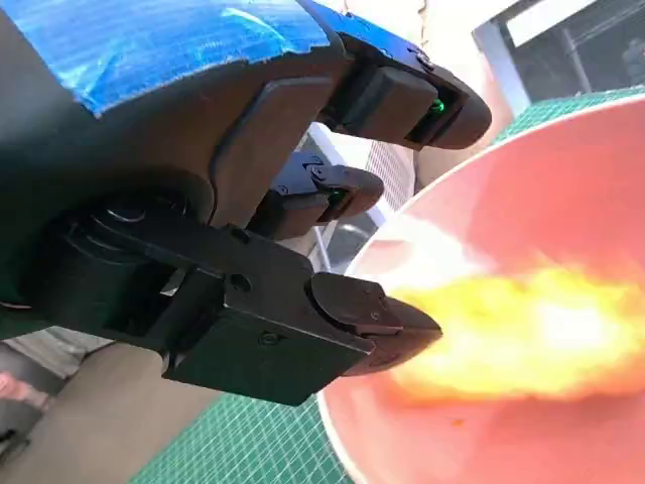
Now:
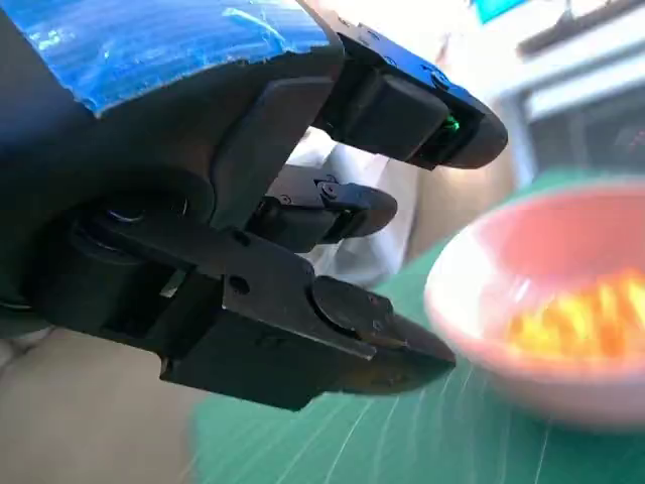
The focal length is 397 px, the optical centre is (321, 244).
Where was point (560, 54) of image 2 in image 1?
out of view
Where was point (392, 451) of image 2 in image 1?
out of view
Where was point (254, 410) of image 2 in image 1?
out of view
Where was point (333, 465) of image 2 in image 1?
out of view
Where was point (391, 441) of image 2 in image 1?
out of view
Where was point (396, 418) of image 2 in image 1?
out of view
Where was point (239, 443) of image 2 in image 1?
out of view
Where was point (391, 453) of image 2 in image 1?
out of view
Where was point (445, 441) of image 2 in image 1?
out of view
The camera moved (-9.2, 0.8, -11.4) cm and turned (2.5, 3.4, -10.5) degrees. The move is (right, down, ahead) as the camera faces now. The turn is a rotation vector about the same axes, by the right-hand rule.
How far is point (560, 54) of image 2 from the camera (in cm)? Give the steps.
Match in image 1: out of view, so can't triangulate
Estimated depth: about 90.7 cm
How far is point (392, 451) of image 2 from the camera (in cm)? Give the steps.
Match in image 1: out of view, so can't triangulate
Estimated depth: about 30.8 cm
